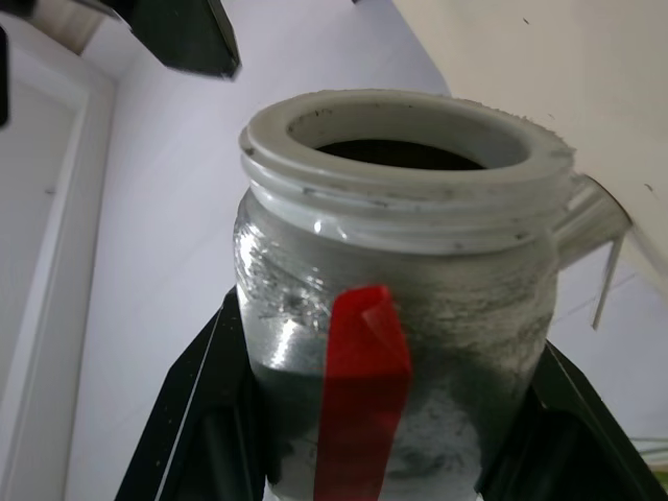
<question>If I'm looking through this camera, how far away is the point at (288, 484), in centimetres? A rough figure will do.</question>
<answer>Approx. 7 cm.</answer>
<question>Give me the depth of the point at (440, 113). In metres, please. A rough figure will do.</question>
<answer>Approx. 0.07 m.</answer>
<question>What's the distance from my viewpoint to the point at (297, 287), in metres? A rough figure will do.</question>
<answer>Approx. 0.06 m.</answer>
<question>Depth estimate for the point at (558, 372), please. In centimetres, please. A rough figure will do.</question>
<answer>Approx. 7 cm.</answer>
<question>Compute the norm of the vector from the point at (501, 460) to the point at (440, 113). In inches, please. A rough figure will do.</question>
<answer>Approx. 2 in.</answer>
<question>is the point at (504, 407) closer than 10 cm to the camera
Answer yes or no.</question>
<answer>Yes.</answer>
